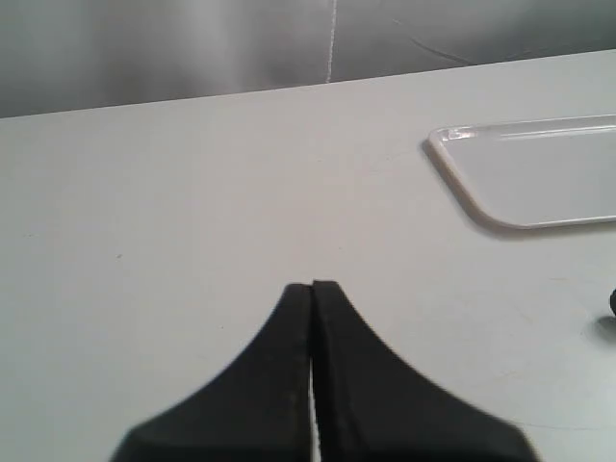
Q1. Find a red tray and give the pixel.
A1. I can't spot any red tray.

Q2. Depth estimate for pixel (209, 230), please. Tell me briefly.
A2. About 42.4 centimeters from the camera.

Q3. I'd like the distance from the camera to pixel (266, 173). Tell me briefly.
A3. Its depth is about 48.0 centimeters.

